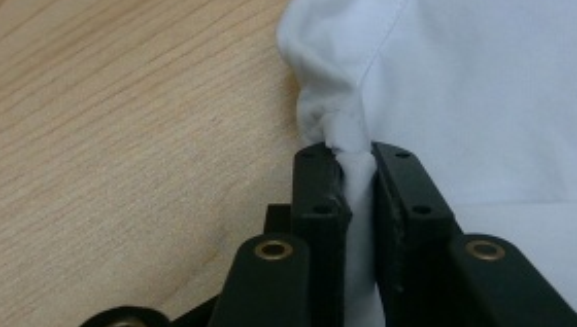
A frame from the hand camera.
Input: When you look at this photo, can you tell me which of the two, the spot at pixel <180, 77> or the spot at pixel <573, 186>, is positioned farther away from the camera that took it?
Output: The spot at pixel <180, 77>.
Input: the depth at the spot at pixel <38, 231>?
Output: About 11.4 cm.
Input: Would you say the spot at pixel <347, 274> sits under 20 cm away from the camera?
Output: Yes.
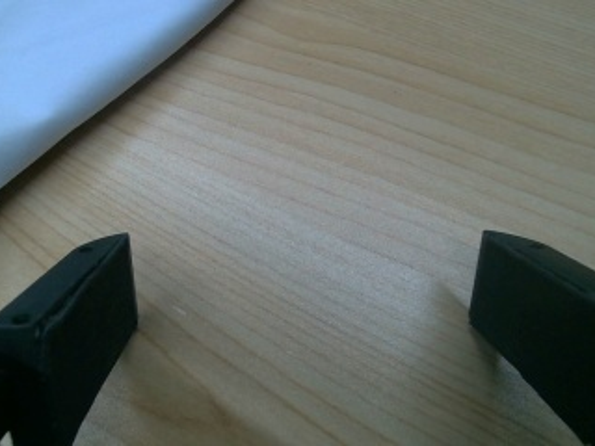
Input: When you look at this photo, can you tell me which of the two, the spot at pixel <575, 209> or the spot at pixel <185, 357>, is positioned farther away from the camera that took it?
Output: The spot at pixel <575, 209>.
Input: the depth at the spot at pixel <543, 279>?
Output: About 7.1 cm.
Input: Would you say the spot at pixel <300, 131> sits under 9.3 cm away from the camera?
Output: No.
